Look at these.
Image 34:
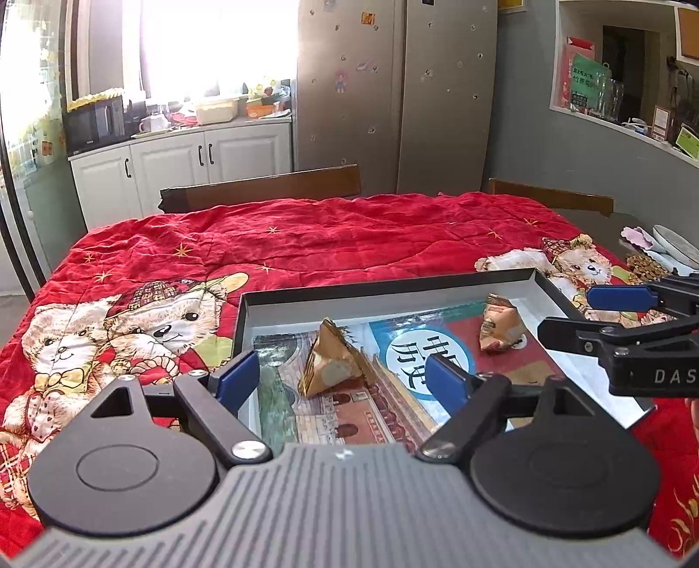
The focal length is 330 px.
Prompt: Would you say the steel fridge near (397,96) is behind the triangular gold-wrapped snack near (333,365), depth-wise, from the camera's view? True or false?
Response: True.

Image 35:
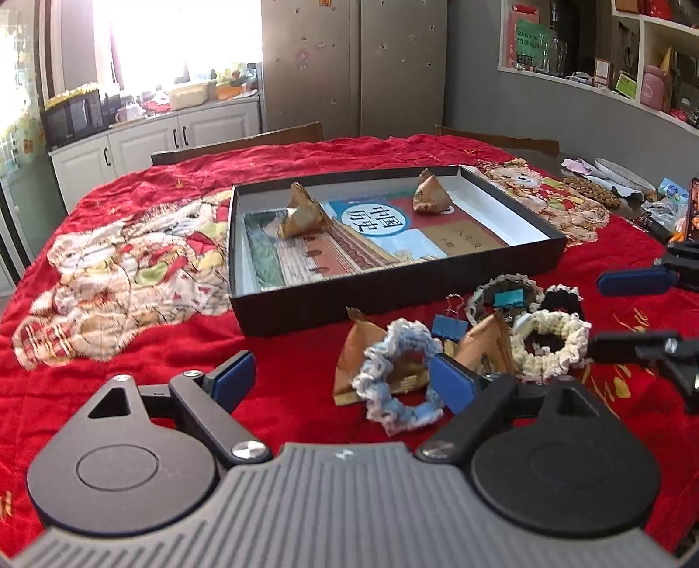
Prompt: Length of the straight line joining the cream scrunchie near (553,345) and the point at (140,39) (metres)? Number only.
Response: 2.534

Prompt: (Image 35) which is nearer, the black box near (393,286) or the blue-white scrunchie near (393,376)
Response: blue-white scrunchie

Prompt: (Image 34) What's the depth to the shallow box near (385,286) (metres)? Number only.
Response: 0.303

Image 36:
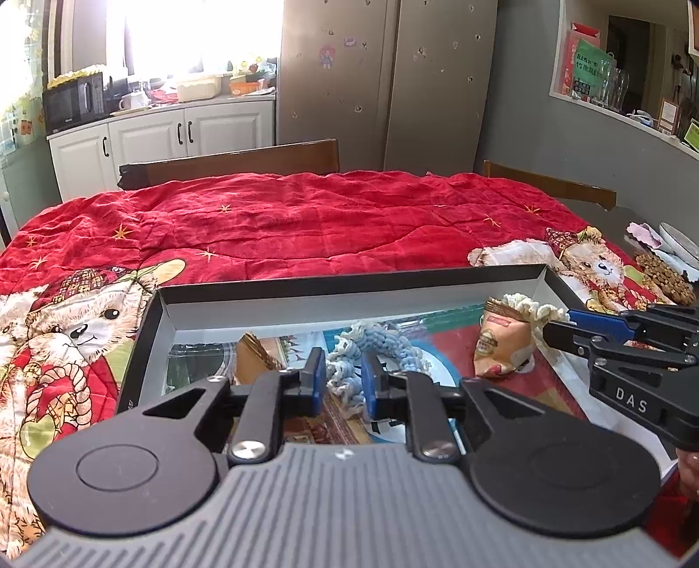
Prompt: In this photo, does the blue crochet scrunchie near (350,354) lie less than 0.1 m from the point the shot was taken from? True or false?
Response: False.

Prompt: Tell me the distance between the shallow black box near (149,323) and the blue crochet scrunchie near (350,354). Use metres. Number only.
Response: 0.126

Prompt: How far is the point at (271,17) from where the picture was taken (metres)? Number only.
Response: 1.413

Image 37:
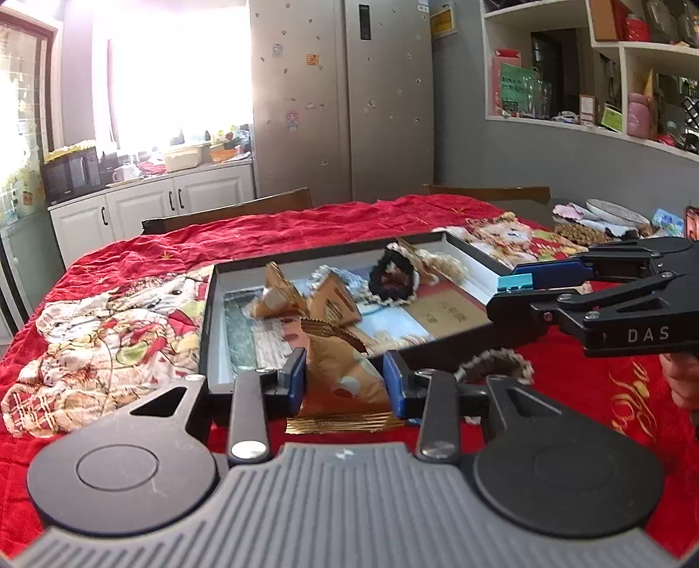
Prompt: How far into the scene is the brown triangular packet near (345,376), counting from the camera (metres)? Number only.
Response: 0.135

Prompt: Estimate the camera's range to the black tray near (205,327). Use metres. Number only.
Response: 0.263

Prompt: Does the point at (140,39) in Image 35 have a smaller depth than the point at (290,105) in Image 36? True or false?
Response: False.

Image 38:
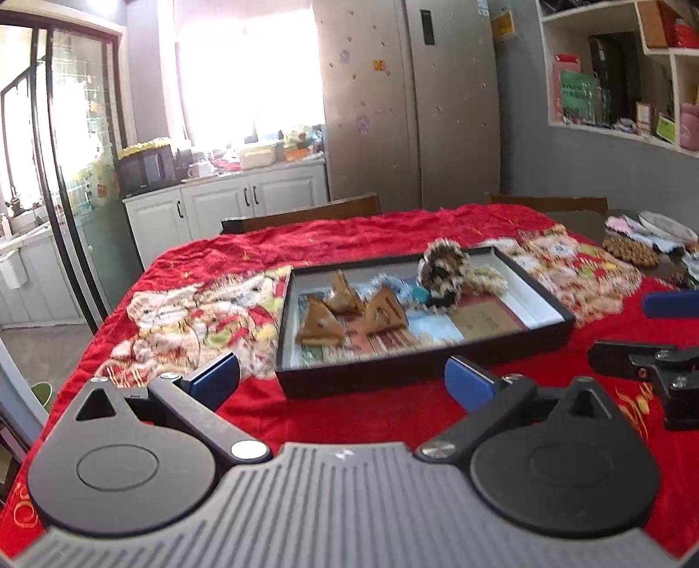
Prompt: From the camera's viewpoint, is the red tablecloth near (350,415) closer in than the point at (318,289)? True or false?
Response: True.

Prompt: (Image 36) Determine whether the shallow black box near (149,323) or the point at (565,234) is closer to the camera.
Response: shallow black box near (149,323)

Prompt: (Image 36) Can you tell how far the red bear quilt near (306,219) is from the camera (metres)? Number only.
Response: 0.355

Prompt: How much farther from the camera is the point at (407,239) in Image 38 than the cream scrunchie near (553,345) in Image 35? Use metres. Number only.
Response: 0.426

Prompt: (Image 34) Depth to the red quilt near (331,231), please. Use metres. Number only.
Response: 0.450

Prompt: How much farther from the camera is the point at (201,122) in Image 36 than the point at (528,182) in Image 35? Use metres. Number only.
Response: 0.849

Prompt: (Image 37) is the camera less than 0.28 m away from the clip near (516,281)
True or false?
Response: True.

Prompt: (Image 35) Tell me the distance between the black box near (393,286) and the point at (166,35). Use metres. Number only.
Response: 2.345

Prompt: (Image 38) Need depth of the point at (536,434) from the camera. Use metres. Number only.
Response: 0.059

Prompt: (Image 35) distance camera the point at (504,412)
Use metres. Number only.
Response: 0.078

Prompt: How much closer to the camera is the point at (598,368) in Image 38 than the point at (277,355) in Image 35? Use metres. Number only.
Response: 0.087

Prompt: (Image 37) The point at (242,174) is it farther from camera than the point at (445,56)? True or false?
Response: True.

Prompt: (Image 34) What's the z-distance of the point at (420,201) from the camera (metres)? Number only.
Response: 0.566

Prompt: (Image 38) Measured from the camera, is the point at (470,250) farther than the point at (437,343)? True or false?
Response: True.

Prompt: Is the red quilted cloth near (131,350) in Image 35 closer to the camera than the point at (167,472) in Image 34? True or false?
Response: False.

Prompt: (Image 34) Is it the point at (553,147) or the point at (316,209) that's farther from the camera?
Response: point at (553,147)

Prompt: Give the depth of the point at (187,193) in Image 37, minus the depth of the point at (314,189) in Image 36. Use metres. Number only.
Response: 1.188

